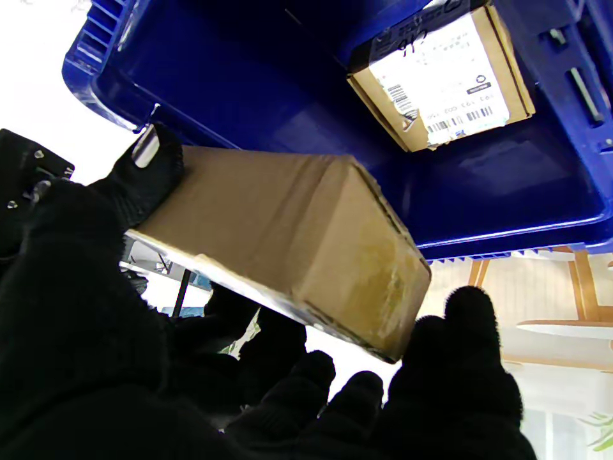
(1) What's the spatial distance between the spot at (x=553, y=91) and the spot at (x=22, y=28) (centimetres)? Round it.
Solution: 47 cm.
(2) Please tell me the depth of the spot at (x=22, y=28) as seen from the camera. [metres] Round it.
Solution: 0.36 m.
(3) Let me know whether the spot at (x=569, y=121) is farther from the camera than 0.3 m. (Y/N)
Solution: N.
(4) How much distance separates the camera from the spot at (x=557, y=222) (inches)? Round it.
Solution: 9 in.
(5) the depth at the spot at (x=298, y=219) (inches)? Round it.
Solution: 3 in.
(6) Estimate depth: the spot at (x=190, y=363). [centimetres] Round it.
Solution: 19 cm.
